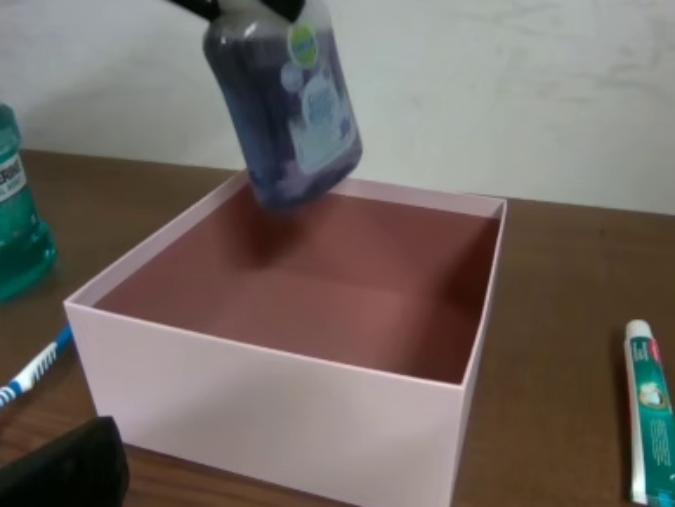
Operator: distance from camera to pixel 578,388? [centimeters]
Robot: Around 34.9 cm
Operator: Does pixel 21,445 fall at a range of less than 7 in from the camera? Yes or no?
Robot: No
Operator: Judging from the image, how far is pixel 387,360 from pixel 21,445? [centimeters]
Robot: Around 21.4 cm
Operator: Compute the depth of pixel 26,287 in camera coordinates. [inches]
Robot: Around 18.2 in
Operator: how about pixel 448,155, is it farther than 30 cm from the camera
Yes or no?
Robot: Yes
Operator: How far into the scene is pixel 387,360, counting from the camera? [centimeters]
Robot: Around 37.6 cm
